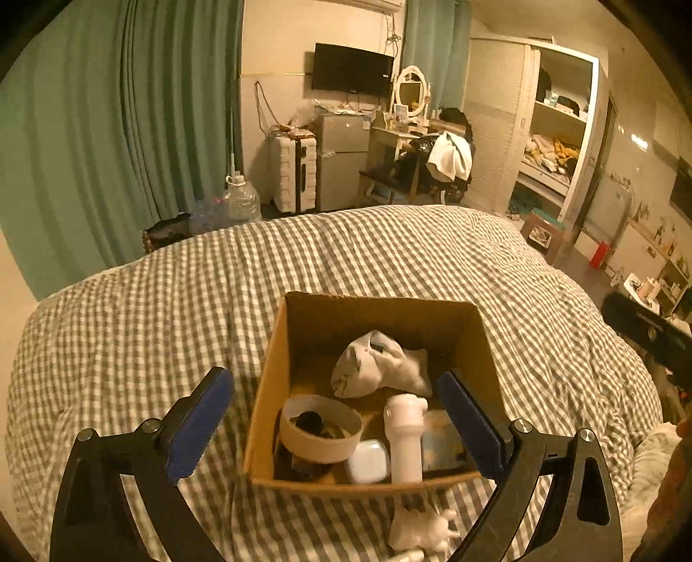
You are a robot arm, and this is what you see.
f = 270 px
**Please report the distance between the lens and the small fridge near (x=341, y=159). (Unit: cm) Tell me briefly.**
Approximately 184.6 centimetres.

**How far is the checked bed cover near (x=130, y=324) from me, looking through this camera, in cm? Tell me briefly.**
Roughly 33.1 centimetres.

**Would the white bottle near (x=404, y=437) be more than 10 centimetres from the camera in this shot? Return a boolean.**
True

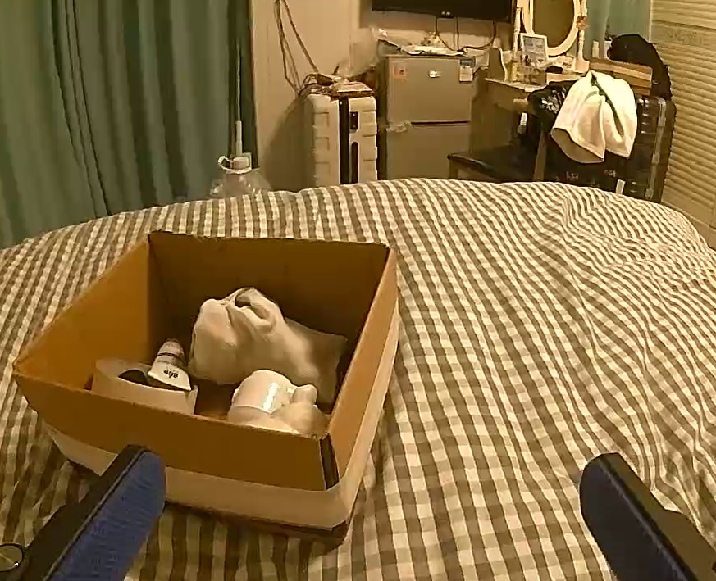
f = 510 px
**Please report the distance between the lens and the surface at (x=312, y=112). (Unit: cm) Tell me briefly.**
Approximately 200.8 centimetres.

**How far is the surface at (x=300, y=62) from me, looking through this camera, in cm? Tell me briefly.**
Roughly 222.2 centimetres.

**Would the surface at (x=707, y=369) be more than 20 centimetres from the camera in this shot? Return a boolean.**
True

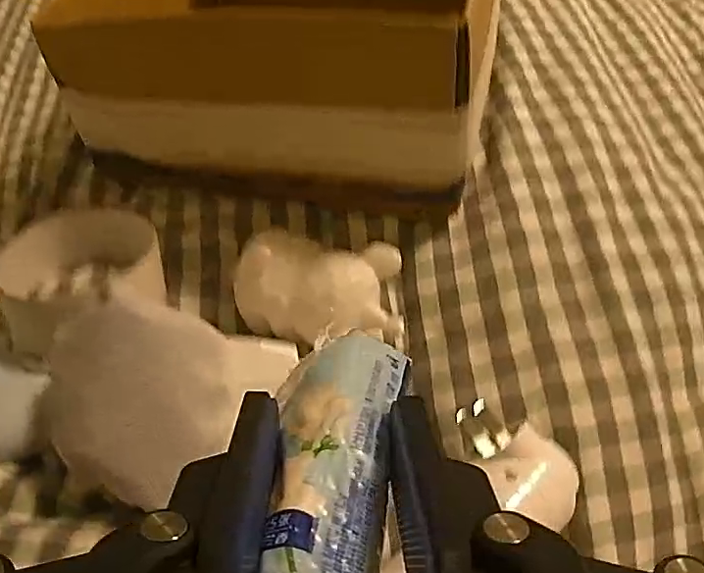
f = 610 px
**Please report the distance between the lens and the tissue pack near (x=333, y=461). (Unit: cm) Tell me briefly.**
Approximately 9.5 centimetres.

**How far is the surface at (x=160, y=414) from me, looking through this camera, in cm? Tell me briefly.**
Roughly 18.3 centimetres.

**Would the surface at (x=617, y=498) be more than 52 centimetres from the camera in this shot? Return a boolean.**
False

